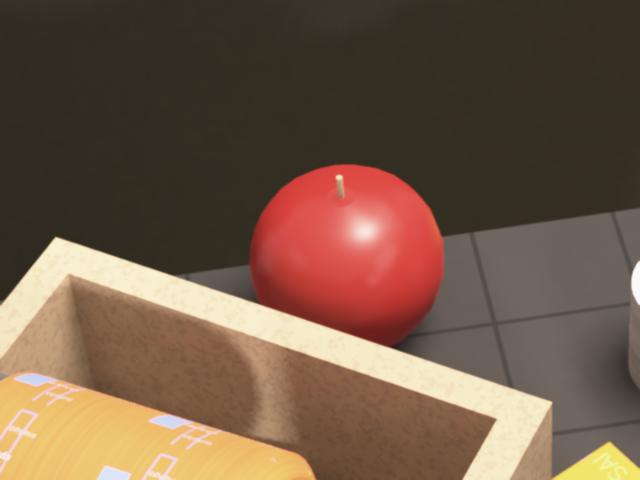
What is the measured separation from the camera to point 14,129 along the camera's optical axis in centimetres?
121.9

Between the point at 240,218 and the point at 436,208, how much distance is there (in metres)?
0.121

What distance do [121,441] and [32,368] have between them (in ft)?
0.411

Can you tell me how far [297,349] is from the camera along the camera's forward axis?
75.1 cm

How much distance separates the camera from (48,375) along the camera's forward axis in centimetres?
79.5

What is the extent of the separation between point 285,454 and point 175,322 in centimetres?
12.0

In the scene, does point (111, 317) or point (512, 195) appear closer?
point (111, 317)

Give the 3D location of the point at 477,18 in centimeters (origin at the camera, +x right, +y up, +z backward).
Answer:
(8.9, 12.5, -120.6)

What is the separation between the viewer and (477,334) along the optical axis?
33.46 inches

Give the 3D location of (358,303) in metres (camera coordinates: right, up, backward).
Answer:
(0.014, -0.024, -0.801)

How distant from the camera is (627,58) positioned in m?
1.242

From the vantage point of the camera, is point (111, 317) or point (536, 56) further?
point (536, 56)

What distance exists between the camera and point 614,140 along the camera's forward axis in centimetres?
128.8

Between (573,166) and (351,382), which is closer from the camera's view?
(351,382)

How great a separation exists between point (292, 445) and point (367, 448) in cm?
3.5

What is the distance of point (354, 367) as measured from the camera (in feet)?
2.438

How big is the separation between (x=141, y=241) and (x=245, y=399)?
518 mm

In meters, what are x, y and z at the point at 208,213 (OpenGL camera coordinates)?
(-0.067, 0.016, -1.286)

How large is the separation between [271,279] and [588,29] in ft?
1.528

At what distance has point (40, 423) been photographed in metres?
0.674

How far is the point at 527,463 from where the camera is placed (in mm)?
720
